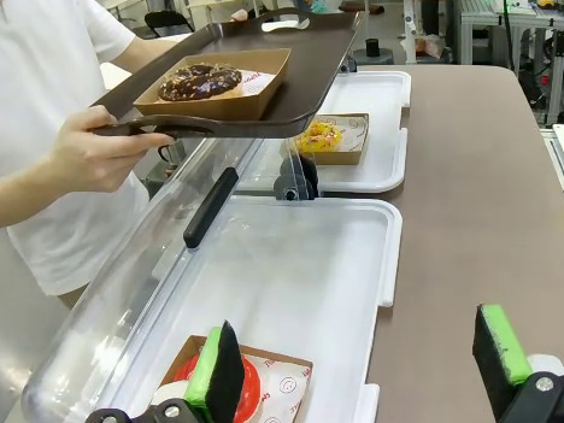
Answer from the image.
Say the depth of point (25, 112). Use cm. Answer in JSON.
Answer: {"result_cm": 55.1}
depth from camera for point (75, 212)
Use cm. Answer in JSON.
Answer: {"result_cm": 68.5}
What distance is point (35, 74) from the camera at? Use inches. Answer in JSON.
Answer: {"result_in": 22.1}
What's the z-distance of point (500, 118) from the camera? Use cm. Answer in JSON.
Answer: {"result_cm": 75.9}
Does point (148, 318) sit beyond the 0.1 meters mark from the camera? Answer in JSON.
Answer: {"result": true}
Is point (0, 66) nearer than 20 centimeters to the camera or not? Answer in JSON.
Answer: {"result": false}
